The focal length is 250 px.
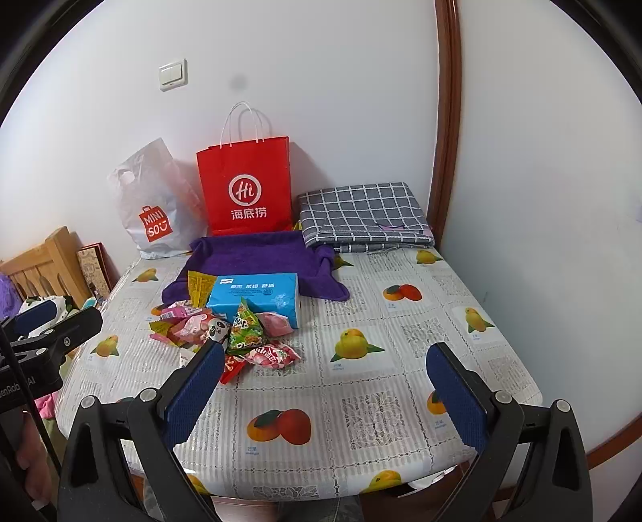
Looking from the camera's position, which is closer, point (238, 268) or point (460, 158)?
point (238, 268)

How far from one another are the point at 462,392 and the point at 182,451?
13.26 inches

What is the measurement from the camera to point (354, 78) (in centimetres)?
51.9

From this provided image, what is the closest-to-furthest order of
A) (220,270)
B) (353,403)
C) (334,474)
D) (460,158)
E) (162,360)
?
(334,474)
(353,403)
(162,360)
(220,270)
(460,158)

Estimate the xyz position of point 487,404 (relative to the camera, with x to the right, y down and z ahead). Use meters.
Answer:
(0.054, 0.044, 0.060)

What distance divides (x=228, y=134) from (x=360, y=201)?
42.8 cm

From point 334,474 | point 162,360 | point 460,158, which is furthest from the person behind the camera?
point 460,158

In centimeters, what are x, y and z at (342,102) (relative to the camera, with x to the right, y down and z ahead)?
(4.5, -46.7, 56.3)

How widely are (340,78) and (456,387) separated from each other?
0.720 metres

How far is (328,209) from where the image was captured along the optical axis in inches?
26.29

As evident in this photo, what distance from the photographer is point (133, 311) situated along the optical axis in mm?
425

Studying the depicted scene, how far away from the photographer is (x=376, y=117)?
0.596m

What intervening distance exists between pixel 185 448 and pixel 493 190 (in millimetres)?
813

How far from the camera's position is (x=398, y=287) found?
19.56 inches

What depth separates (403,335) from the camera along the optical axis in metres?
0.392

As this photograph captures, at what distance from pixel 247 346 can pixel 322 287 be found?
0.606ft

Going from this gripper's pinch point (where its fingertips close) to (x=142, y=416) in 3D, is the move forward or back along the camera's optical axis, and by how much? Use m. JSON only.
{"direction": "back", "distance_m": 0.080}

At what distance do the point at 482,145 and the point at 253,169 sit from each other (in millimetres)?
603

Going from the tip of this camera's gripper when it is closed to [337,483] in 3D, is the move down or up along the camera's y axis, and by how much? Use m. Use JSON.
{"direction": "down", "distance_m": 0.206}

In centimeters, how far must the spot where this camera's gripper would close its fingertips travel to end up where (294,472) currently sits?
21.9

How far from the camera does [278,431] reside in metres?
0.263

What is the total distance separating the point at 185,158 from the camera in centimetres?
58.3

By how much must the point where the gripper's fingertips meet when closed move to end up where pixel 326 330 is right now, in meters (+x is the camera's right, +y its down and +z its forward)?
(0.000, 0.061, 0.280)

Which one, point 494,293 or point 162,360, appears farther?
point 494,293

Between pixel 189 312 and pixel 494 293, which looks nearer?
pixel 189 312

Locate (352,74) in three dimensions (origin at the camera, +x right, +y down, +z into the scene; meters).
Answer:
(0.072, -0.541, 0.512)

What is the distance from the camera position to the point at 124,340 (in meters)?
0.359
